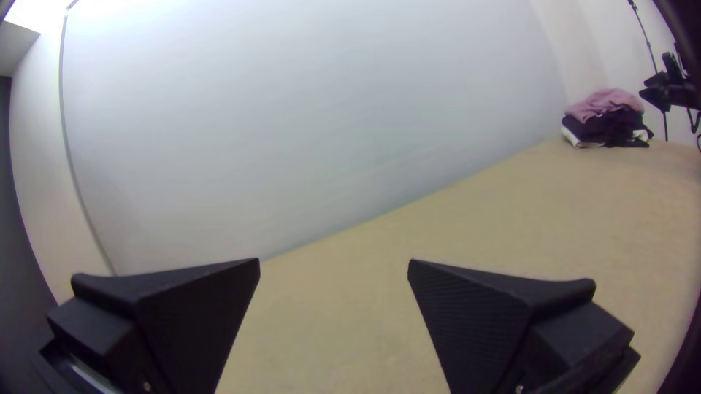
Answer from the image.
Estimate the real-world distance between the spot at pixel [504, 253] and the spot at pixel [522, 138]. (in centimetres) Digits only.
66.1

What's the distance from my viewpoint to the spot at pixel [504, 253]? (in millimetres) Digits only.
263

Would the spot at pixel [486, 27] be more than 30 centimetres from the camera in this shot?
Yes

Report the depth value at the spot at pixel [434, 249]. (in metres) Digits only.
0.341

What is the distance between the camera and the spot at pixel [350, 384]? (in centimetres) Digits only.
18.2

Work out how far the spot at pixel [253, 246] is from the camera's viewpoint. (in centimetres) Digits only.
58.2

